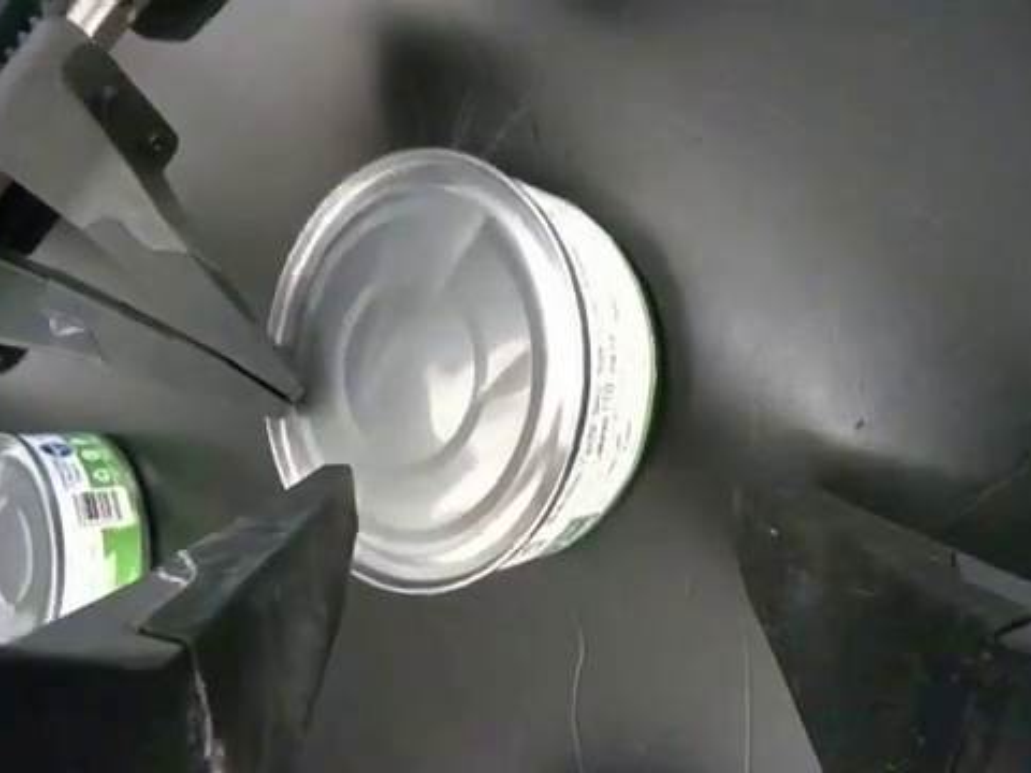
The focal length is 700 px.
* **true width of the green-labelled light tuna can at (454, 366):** 81mm
